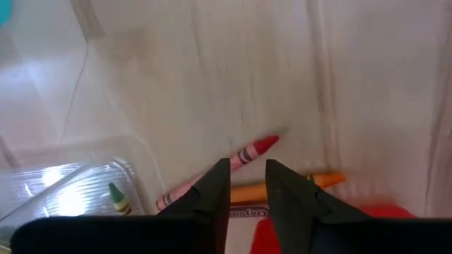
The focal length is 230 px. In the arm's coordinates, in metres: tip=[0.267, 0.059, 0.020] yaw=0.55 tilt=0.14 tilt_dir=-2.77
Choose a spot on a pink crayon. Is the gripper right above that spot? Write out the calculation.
Pink crayon: at (258, 147)
Going straight down, the gripper lands at: (251, 149)
Error right in the image ≈ 0.004 m
Error up in the image ≈ 0.001 m
Image right, in the arm's axes = (cos(yaw), sin(yaw)) = (cos(0.55), sin(0.55)) = (0.853, 0.523)
Image up, in the arm's axes = (-sin(yaw), cos(yaw)) = (-0.523, 0.853)
Move = error right × image right + error up × image up = 0.004 × (0.853, 0.523) + 0.001 × (-0.523, 0.853) = (0.003, 0.003) m
Goal = tip + move = (0.267, 0.059) + (0.003, 0.003) = (0.270, 0.062) m
Distance to move = √(0.003² + 0.003²) = 0.004 m
Lined up (within 0.02 m)? 0.004 < 0.02, so yes
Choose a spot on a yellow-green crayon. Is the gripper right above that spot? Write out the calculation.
Yellow-green crayon: at (120, 201)
Going straight down, the gripper lands at: (251, 149)
Error right in the image ≈ -0.087 m
Error up in the image ≈ -0.043 m
Image right, in the arm's axes = (cos(yaw), sin(yaw)) = (cos(0.55), sin(0.55)) = (0.853, 0.523)
Image up, in the arm's axes = (-sin(yaw), cos(yaw)) = (-0.523, 0.853)
Move = error right × image right + error up × image up = -0.087 × (0.853, 0.523) + (-0.043) × (-0.523, 0.853) = (-0.052, -0.082) m
Goal = tip + move = (0.267, 0.059) + (-0.052, -0.082) = (0.215, -0.023) m
Distance to move = √((-0.052)² + (-0.082)²) = 0.097 m
Lined up (within 0.02 m)? 0.097 ≥ 0.02, so no
